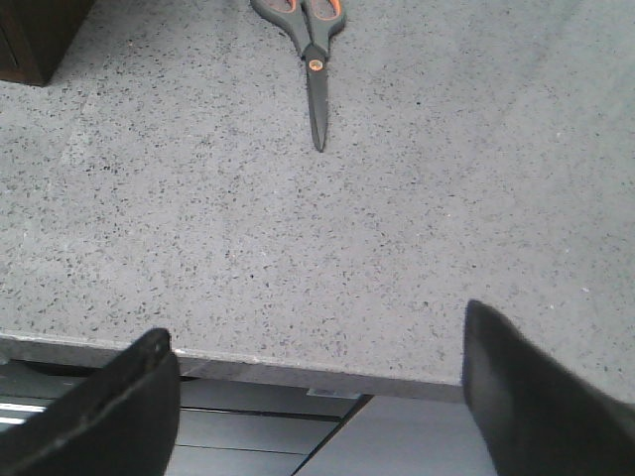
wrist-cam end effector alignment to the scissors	0.7 cm to the left, then 8.0 cm up
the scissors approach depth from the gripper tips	33.2 cm
